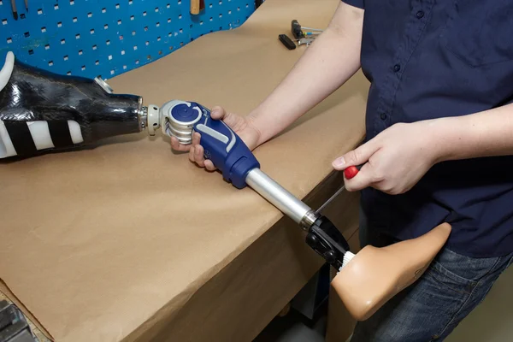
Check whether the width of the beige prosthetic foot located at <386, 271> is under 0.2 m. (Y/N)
Y
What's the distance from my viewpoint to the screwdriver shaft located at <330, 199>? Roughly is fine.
The screwdriver shaft located at <330, 199> sits about 1.3 m away.
